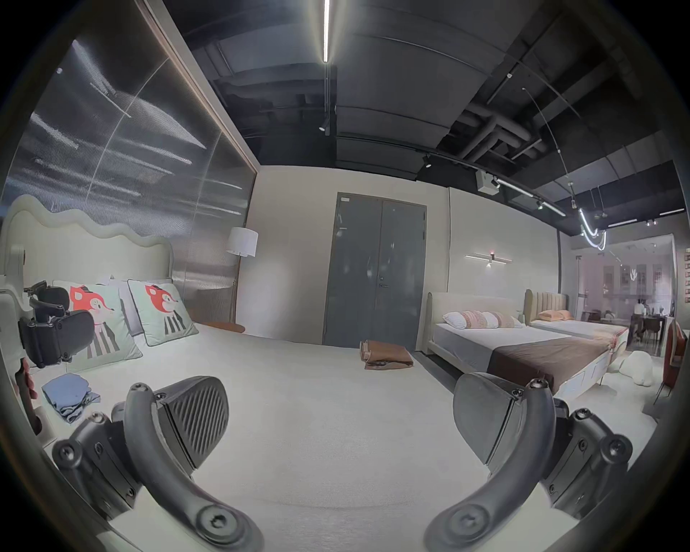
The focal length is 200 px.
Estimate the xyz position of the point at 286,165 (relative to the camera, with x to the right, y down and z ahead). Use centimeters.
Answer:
(-97.6, -185.6, 297.9)

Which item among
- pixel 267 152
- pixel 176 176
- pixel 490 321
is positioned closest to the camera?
pixel 176 176

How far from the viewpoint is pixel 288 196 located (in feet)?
9.722

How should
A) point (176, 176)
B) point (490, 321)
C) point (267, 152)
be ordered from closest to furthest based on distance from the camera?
point (176, 176) → point (490, 321) → point (267, 152)

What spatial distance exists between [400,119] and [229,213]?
2.424m

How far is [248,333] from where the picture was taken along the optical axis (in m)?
2.809

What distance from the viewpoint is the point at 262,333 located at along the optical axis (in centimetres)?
283.7

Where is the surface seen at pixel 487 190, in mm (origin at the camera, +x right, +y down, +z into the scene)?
(2734, -1656, 3072)

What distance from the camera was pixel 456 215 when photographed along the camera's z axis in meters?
3.082

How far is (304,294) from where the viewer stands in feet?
9.577

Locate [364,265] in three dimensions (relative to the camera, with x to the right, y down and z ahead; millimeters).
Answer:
(292, -172, 2994)

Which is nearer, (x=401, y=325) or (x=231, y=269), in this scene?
(x=231, y=269)

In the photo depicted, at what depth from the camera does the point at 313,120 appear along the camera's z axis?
9.369 ft

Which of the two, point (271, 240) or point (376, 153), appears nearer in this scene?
point (376, 153)

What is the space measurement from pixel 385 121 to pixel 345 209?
1.431 m

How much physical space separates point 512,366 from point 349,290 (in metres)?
2.268

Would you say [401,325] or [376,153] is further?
[401,325]

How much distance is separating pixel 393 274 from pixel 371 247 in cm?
52.4

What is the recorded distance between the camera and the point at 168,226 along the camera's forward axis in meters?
1.304

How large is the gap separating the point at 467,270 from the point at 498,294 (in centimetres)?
87.3

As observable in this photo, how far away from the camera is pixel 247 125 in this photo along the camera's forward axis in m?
2.890

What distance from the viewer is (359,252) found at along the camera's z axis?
9.825 feet

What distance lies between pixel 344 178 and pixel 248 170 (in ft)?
5.031
